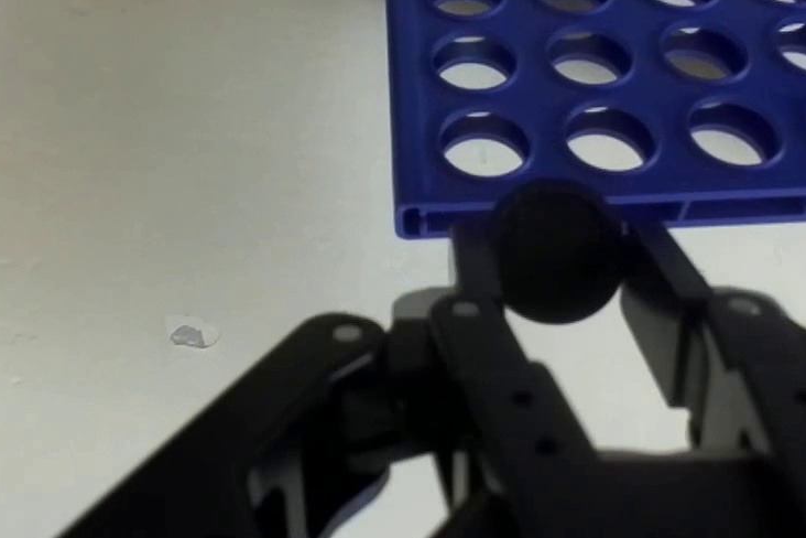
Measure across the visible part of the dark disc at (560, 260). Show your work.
Physical size: about 3.1 cm
Edges: (503, 197), (602, 307)
Size in pixels = sqrt((602 - 503)^2 + (307 - 197)^2) = 148 px
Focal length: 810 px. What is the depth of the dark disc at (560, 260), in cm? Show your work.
Depth = focal length * physical size / size in pixels = 810 * 3.1 / 148 = 17.0 cm
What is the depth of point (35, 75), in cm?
34.1
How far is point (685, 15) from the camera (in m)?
0.242
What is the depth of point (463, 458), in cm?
10.7
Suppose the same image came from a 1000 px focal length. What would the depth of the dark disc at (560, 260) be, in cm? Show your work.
Depth = focal length * physical size / size in pixels = 1000 * 3.1 / 148 = 20.9 cm
